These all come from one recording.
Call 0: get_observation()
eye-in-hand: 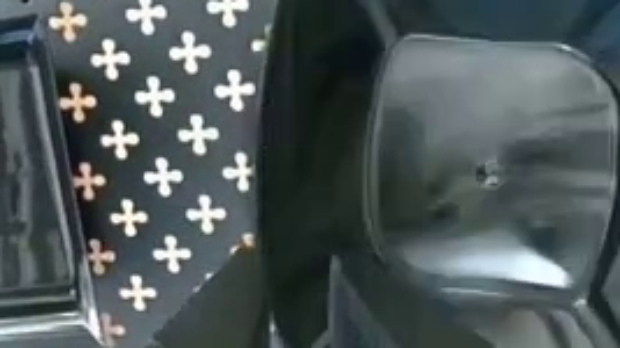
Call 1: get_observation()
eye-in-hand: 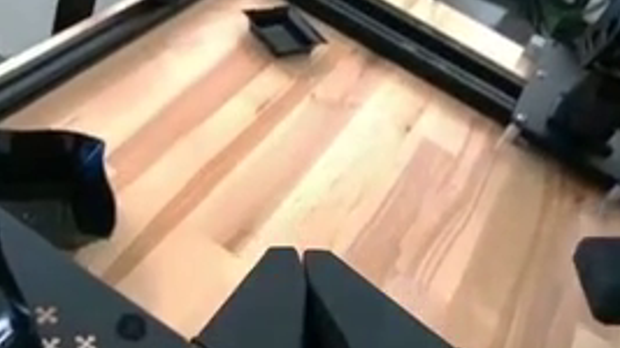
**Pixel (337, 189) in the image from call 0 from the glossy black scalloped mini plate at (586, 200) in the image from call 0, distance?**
About 0.045 metres

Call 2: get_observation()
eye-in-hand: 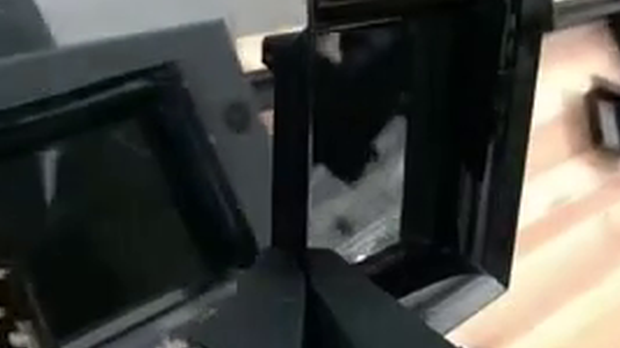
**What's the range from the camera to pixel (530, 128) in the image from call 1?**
About 0.726 metres

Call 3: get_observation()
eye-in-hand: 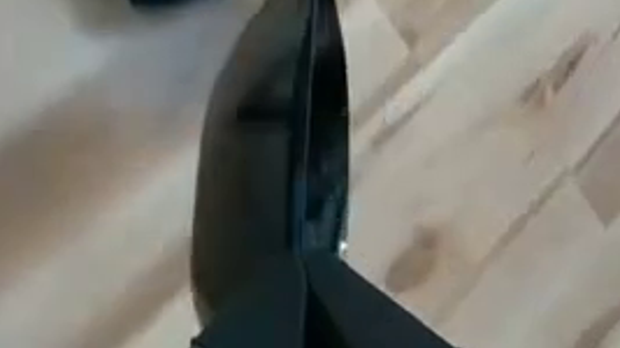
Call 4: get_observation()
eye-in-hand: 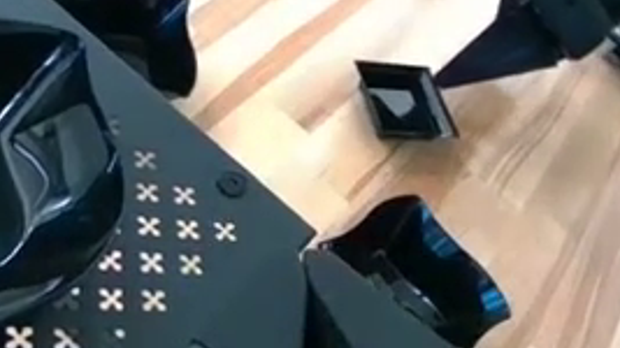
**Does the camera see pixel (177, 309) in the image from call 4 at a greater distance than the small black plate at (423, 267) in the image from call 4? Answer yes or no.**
No

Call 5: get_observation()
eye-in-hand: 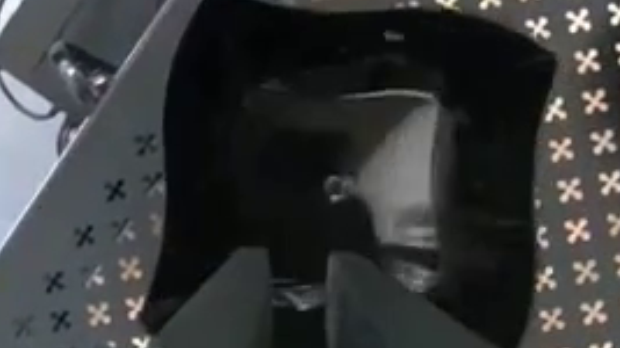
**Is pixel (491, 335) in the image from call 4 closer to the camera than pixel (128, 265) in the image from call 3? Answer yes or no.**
No

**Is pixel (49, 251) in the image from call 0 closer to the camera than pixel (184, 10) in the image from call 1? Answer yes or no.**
Yes

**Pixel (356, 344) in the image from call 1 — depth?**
About 0.078 metres

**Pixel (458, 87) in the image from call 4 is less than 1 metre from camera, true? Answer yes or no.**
Yes

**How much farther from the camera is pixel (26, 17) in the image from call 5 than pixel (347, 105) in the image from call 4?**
0.214 metres

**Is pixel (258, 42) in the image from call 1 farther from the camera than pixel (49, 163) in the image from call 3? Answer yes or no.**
Yes

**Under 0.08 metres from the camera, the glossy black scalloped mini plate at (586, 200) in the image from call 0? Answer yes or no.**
No

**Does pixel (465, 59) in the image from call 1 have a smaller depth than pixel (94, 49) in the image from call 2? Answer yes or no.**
No

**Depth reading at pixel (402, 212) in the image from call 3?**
About 0.340 metres

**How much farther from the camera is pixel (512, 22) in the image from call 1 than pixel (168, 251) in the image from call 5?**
2.654 metres

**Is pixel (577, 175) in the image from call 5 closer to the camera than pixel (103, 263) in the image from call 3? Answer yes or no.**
Yes

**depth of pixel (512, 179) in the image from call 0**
About 0.141 metres

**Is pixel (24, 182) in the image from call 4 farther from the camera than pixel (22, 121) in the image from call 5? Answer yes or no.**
No

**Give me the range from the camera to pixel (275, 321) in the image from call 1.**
About 0.081 metres

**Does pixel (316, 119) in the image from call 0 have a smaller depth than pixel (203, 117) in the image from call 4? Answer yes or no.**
Yes

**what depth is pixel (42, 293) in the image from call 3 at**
About 0.264 metres

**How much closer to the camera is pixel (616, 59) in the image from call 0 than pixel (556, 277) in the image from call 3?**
0.248 metres

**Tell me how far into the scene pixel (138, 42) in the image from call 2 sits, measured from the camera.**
About 0.206 metres

